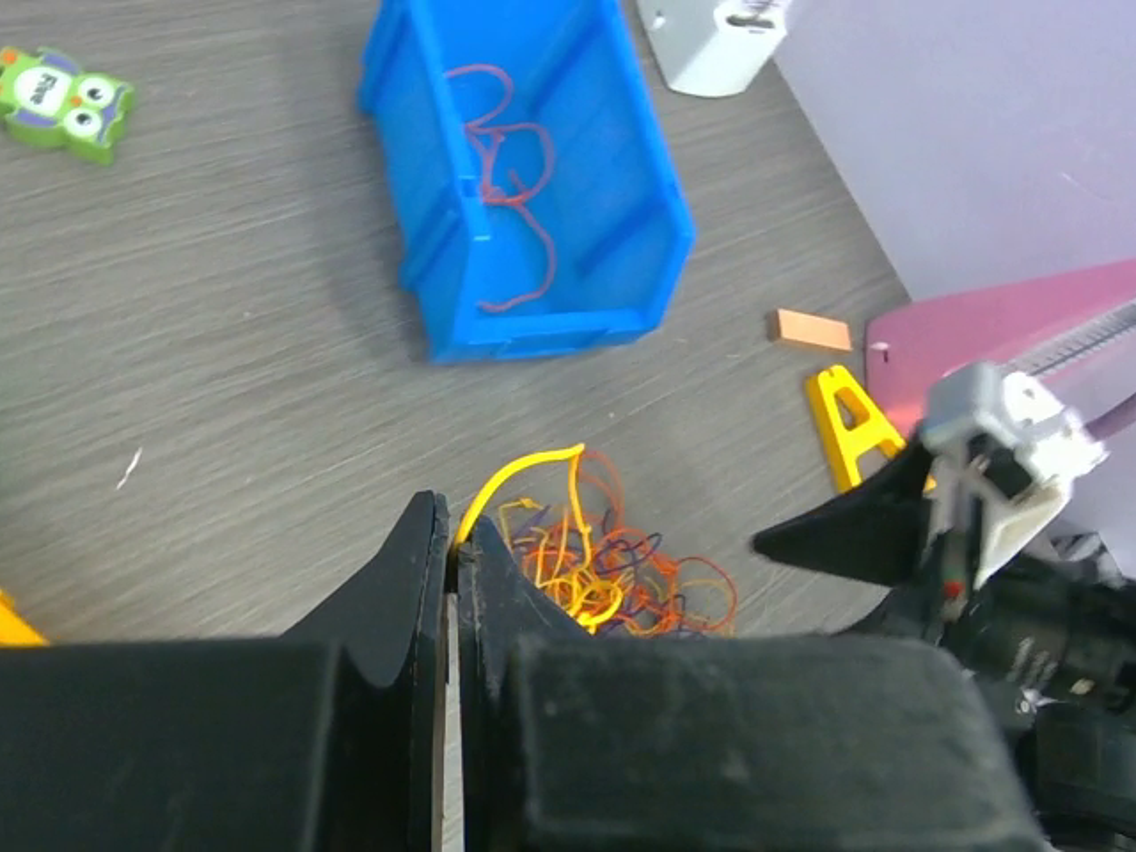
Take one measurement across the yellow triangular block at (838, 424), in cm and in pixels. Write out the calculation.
Physical span: about 7.0 cm
Opposite edges: (806, 383), (863, 454)
Span in pixels = sqrt((863 - 806)^2 + (454 - 383)^2) = 91 px
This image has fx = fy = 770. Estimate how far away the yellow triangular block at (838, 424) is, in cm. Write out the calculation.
Distance = focal length * physical span / span in pixels = 770 * 7.0 / 91 = 59.2 cm
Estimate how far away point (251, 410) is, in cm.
44.1
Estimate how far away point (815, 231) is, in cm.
68.5
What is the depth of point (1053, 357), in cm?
54.7
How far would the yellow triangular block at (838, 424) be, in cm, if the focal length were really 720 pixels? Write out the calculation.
Distance = focal length * physical span / span in pixels = 720 * 7.0 / 91 = 55.4 cm
